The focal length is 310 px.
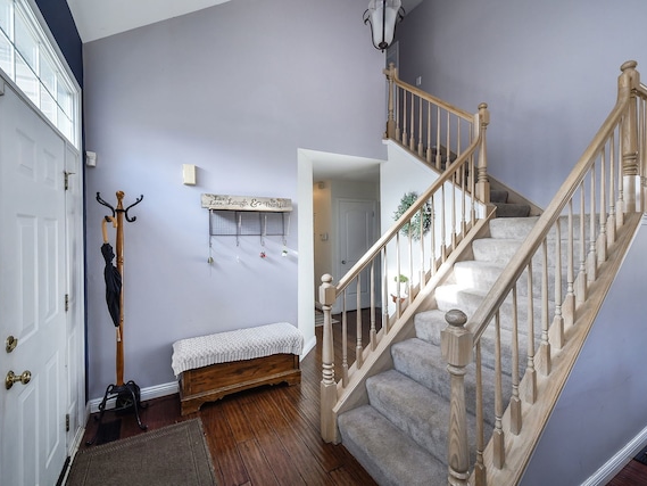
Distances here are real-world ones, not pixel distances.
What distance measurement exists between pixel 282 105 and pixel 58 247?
2324 millimetres

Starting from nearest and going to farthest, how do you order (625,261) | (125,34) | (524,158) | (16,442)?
(16,442), (625,261), (125,34), (524,158)

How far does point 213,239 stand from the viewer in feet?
9.80

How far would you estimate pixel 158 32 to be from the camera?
275 cm

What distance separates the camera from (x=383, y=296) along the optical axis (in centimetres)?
250

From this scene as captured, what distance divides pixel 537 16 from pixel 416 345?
153 inches

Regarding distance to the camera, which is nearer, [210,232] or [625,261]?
[625,261]

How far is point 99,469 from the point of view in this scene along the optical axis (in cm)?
196

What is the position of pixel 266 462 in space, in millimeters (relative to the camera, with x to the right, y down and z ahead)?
(-357, 1388, 1985)

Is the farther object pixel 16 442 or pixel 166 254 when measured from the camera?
pixel 166 254

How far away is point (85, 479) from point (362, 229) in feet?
15.8

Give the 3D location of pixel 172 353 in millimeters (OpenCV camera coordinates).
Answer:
(-1355, 990, 2843)

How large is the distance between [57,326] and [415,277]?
3.07m

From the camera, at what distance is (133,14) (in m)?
2.52

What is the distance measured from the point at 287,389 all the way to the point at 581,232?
2.55 m

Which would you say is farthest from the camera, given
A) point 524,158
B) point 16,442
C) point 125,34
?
point 524,158

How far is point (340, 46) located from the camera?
3681mm

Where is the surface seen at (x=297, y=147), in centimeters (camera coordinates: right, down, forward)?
(-28, -103, 338)

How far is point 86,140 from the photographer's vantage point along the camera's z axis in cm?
255

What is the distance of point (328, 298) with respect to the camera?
6.82 ft

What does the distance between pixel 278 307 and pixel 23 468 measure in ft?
6.89

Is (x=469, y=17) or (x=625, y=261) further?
(x=469, y=17)

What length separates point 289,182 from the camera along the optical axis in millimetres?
3336
